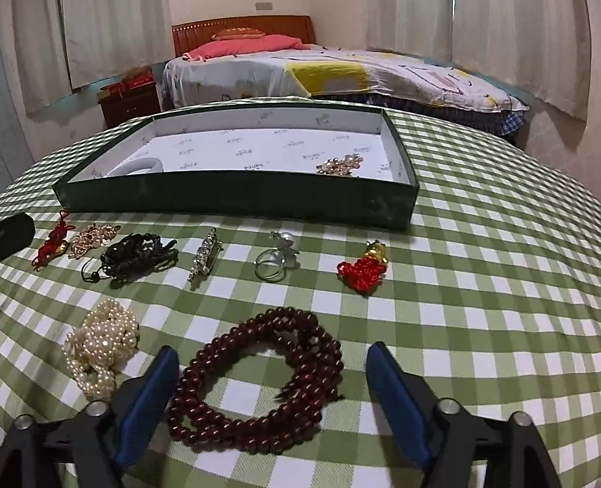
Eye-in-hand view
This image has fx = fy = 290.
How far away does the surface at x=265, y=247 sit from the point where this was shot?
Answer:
The depth is 176 mm.
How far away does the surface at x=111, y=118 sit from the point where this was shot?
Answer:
The depth is 1656 mm.
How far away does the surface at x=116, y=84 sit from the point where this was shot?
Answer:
The depth is 1585 mm.
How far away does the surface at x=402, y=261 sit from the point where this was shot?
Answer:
The depth is 167 mm.
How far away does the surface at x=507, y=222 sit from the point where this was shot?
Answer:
The depth is 207 mm.
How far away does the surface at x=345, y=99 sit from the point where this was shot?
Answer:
The depth is 644 mm.
